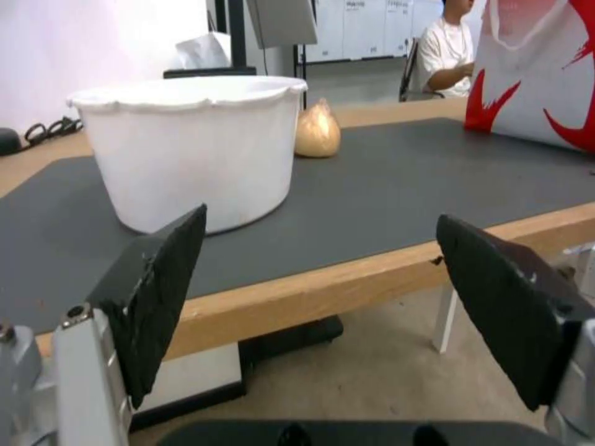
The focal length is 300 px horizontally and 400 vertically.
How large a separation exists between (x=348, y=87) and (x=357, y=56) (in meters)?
0.30

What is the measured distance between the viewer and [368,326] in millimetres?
1385

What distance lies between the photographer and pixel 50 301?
218mm

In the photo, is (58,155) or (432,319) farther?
(432,319)

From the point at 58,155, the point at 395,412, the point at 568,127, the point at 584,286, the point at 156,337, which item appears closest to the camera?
the point at 156,337

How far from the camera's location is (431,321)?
1.40 meters

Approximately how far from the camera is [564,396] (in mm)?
72

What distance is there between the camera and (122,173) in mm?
258

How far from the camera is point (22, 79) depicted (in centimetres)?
66.9

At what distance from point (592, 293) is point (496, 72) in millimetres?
1449

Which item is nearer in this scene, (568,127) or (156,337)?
(156,337)

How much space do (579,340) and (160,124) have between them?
0.25 meters

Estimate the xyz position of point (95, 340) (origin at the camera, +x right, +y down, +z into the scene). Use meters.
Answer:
(-0.048, 0.021, 0.071)

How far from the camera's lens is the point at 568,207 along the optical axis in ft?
1.03

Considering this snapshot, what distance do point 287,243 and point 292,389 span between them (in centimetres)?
97.9

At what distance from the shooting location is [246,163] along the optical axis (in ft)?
0.89

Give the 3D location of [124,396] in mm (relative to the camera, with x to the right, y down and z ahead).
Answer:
(-46, 35, 80)

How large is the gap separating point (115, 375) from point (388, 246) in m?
0.23

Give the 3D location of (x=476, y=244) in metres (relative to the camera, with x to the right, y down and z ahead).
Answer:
(0.061, 0.005, 0.100)

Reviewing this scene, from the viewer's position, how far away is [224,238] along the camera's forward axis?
282 millimetres

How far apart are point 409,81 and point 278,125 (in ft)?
7.78

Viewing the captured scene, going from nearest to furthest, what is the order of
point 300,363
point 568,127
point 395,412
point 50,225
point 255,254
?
point 255,254, point 50,225, point 568,127, point 395,412, point 300,363

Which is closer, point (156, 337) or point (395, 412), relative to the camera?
point (156, 337)
